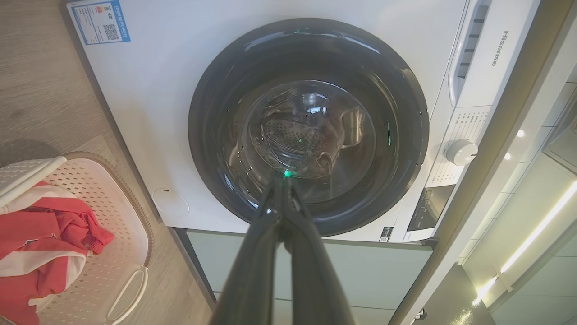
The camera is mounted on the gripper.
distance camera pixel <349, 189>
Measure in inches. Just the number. 20.5
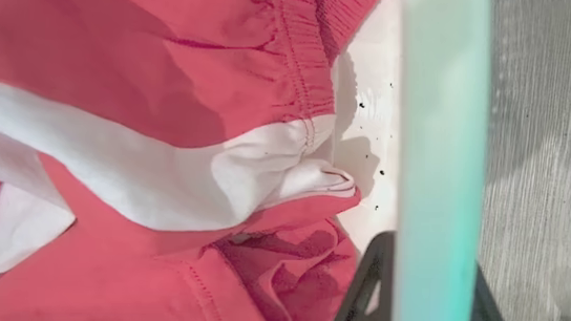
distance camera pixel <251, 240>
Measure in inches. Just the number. 8.1
